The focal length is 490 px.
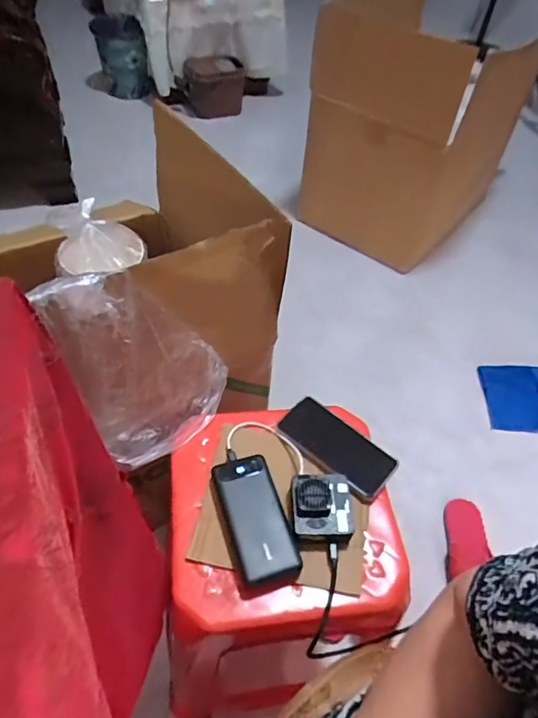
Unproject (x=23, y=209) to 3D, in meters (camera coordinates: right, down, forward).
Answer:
(-0.921, -0.561, 1.836)

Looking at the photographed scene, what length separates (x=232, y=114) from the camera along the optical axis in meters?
2.488

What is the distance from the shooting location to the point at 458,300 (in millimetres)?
1562

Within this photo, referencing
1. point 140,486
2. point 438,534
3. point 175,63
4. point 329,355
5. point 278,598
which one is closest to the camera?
point 278,598

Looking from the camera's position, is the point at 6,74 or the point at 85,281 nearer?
the point at 85,281

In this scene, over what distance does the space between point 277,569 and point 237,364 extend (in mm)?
401

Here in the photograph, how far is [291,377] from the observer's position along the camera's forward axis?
1431 millimetres

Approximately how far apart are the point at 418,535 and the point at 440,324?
69.0 centimetres

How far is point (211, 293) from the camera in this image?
0.736 metres

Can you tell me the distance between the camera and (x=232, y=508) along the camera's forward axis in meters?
0.601

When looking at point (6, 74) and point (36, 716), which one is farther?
point (6, 74)

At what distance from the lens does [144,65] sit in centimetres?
232.5

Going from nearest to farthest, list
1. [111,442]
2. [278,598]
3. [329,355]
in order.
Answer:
[278,598] → [111,442] → [329,355]

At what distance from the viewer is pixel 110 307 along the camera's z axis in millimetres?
604

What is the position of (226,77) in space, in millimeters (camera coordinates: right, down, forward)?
(-192, -1276, 2217)

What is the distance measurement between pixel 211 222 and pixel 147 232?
0.173 meters

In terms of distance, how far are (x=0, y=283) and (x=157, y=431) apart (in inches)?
15.30

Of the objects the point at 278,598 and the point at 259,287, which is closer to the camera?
the point at 278,598

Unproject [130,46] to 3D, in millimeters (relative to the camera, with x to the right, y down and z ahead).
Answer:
(-663, -1497, 2344)

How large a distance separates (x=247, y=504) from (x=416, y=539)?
639 mm

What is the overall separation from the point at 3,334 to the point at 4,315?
17mm

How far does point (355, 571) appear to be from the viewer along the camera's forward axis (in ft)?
1.920

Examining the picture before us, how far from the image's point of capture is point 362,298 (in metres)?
1.476
